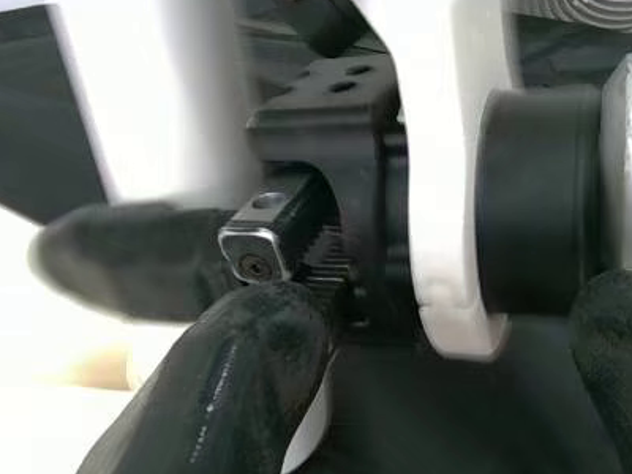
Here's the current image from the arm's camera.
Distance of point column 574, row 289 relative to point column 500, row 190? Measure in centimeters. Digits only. 2.2
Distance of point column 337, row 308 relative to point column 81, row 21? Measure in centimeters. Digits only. 8.4
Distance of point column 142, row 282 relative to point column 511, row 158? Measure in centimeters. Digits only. 8.7
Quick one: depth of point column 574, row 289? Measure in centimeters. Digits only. 10.9
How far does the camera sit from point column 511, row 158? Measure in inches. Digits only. 4.3
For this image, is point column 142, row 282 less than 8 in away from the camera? yes
